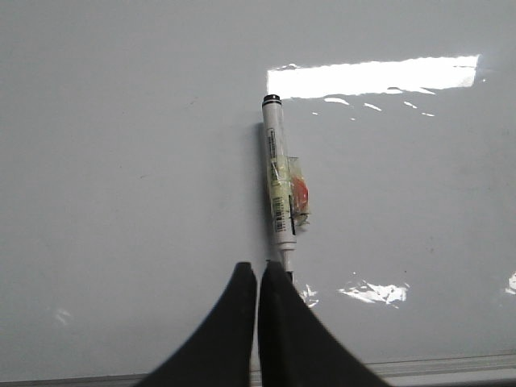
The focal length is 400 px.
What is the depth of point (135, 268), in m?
0.278
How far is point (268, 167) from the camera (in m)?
0.282
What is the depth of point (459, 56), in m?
0.341
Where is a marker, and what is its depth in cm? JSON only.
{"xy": [276, 156], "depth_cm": 28.0}
